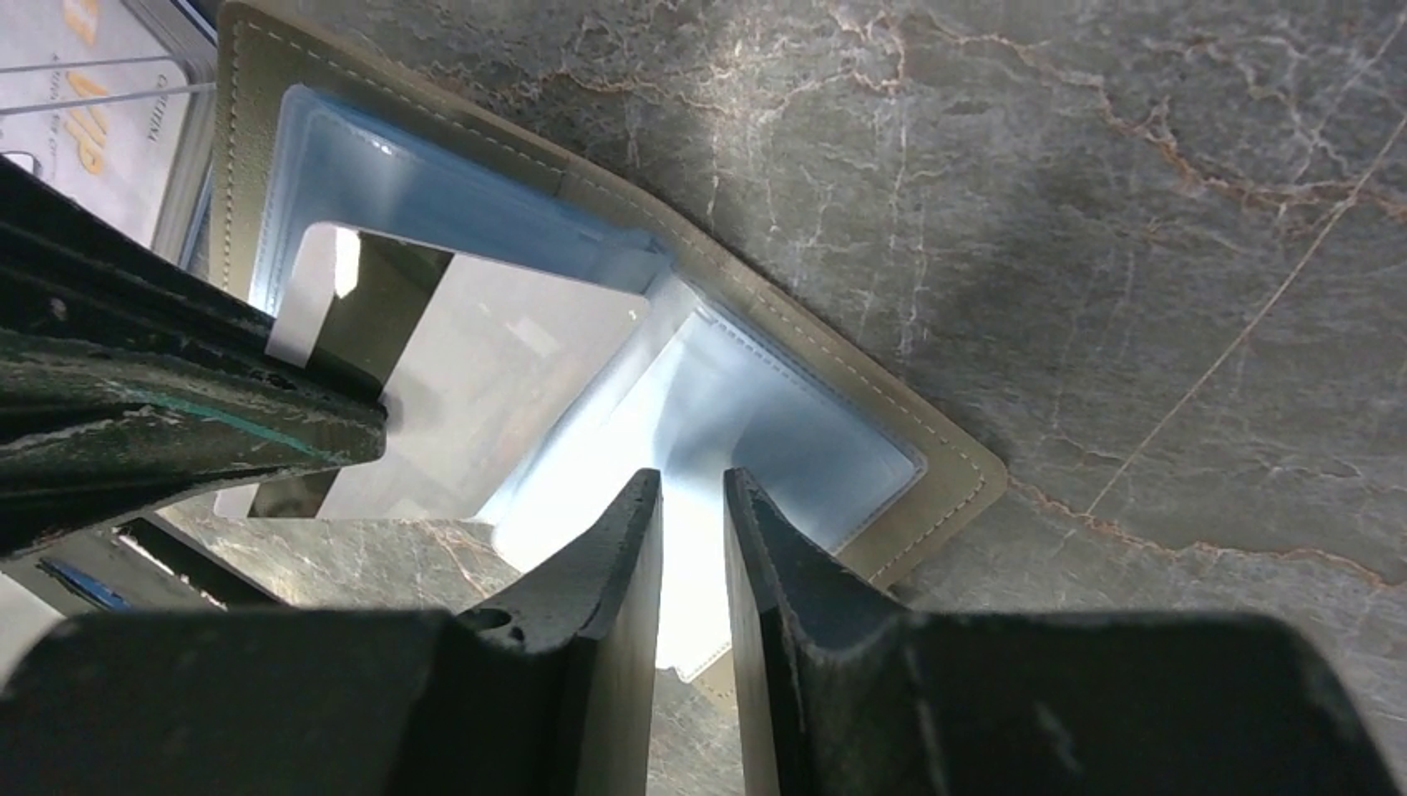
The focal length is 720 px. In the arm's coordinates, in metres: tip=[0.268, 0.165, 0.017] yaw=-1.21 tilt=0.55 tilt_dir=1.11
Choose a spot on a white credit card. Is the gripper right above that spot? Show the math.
White credit card: pixel (95, 148)
Where the gripper would land: (706, 466)
Offset right in the image: about -0.158 m
Offset up in the image: about 0.059 m
Image right, in the arm's axes = (cos(yaw), sin(yaw)) = (cos(-1.21), sin(-1.21)) = (0.353, -0.936)
Image up, in the arm's axes = (-sin(yaw), cos(yaw)) = (0.936, 0.353)
Move = offset right * image right + offset up * image up = -0.158 * (0.353, -0.936) + 0.059 * (0.936, 0.353) = (-0.001, 0.169) m
Target = tip + move = (0.268, 0.165) + (-0.001, 0.169) = (0.267, 0.334) m
Distance to move = sqrt((-0.001)^2 + 0.169^2) = 0.169 m
Lined up (within 0.02 m)? 0.169 >= 0.02, so no
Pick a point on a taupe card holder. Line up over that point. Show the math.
Taupe card holder: pixel (281, 53)
Where the gripper would land: (706, 466)
Offset right in the image: about -0.063 m
Offset up in the image: about 0.082 m
Image right, in the arm's axes = (cos(yaw), sin(yaw)) = (cos(-1.21), sin(-1.21)) = (0.353, -0.936)
Image up, in the arm's axes = (-sin(yaw), cos(yaw)) = (0.936, 0.353)
Move = offset right * image right + offset up * image up = -0.063 * (0.353, -0.936) + 0.082 * (0.936, 0.353) = (0.055, 0.088) m
Target = tip + move = (0.268, 0.165) + (0.055, 0.088) = (0.323, 0.253) m
Distance to move = sqrt(0.055^2 + 0.088^2) = 0.104 m
Lined up already (within 0.02 m)? 0.104 >= 0.02, so no
